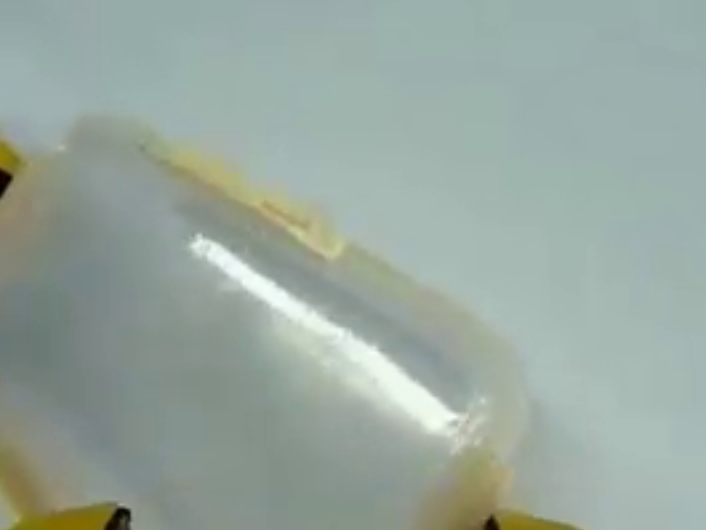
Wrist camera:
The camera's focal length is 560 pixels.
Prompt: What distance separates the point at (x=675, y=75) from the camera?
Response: About 0.202 meters.

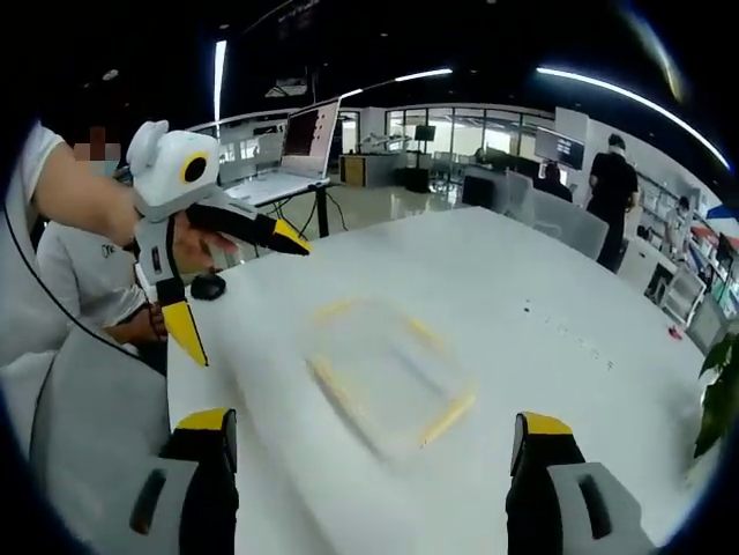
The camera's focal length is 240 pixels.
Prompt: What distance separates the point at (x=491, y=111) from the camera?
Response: About 3.214 meters.

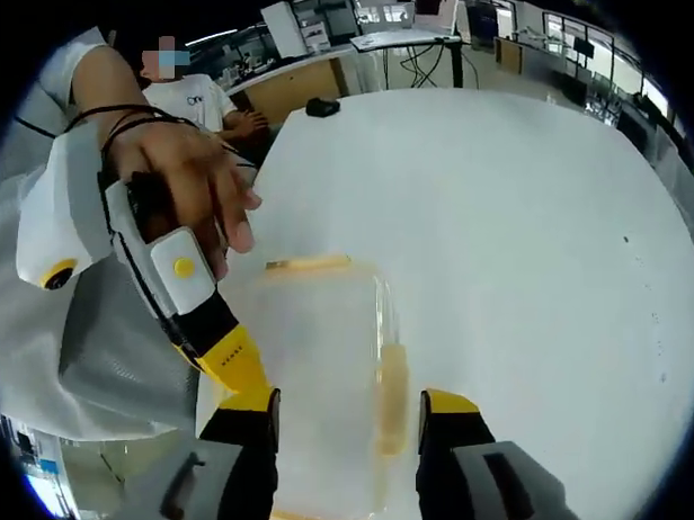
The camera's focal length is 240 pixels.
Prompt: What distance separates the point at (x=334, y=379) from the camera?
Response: About 0.183 meters.

